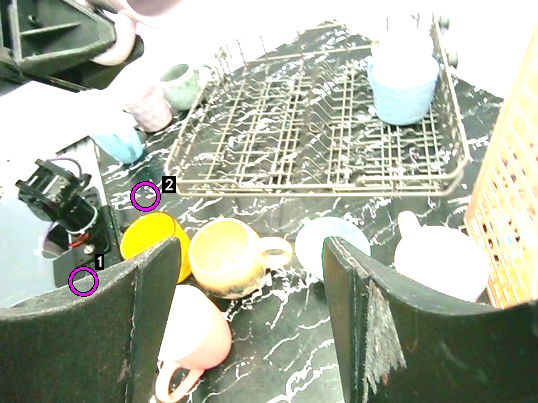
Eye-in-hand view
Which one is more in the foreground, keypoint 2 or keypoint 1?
keypoint 1

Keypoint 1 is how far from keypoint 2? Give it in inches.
Best guess: 23.7 in.

